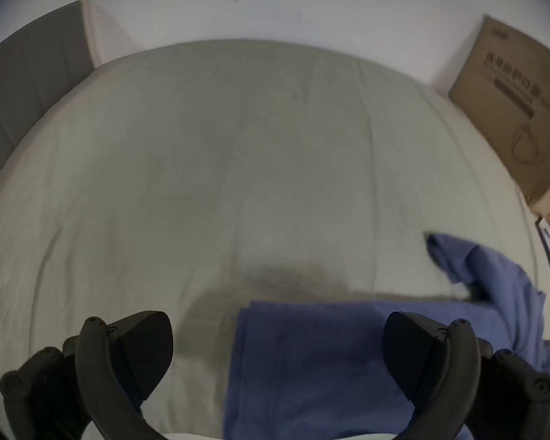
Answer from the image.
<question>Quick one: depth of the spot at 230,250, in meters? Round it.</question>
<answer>0.12m.</answer>
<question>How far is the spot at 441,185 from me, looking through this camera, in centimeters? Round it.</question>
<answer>18cm.</answer>
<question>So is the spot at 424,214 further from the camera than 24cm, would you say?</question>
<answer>Nope.</answer>
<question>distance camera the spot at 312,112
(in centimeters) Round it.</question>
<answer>22cm.</answer>
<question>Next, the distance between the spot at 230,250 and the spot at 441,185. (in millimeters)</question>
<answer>241mm.</answer>
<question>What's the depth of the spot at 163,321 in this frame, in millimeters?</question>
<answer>74mm.</answer>
